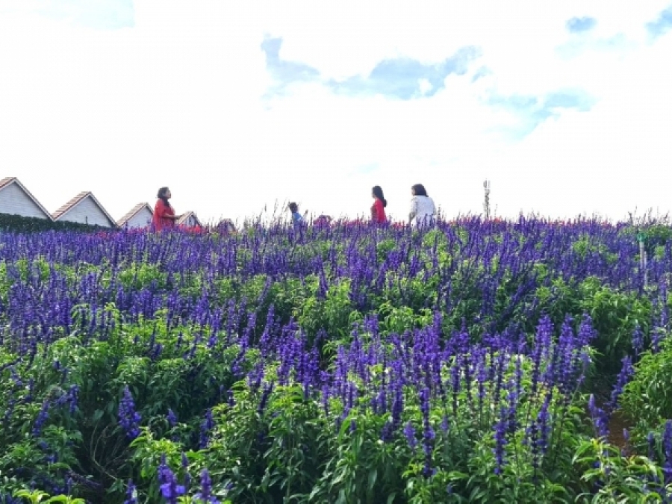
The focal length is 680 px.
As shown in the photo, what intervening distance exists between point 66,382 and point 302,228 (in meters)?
6.48

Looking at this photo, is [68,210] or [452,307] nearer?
[452,307]

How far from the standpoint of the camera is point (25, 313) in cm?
552

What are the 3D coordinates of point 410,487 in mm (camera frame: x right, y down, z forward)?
(367, 1160, 3349)

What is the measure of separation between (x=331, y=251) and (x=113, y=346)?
4.03m

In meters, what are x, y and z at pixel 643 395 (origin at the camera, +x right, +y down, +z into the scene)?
(2.30, 1.07, 5.04)

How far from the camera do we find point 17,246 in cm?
1046

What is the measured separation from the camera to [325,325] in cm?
663

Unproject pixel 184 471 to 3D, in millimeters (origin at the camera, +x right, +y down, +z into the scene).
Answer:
(-800, 1158, 3612)

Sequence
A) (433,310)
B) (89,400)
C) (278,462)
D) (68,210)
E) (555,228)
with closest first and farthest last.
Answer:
(278,462) → (89,400) → (433,310) → (555,228) → (68,210)

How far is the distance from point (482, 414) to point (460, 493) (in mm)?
492

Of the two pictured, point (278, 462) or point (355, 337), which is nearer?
point (278, 462)

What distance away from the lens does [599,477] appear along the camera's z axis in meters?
3.64

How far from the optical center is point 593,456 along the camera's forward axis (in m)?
3.67

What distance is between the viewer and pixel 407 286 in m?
6.82

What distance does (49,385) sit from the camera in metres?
4.72

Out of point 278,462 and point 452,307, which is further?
point 452,307

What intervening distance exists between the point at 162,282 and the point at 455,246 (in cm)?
358

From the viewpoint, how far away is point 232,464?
415 cm

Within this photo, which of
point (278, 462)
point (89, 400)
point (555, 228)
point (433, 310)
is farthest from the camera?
point (555, 228)

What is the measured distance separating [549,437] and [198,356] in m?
2.71

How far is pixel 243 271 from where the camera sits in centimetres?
801

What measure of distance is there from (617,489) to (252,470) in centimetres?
212
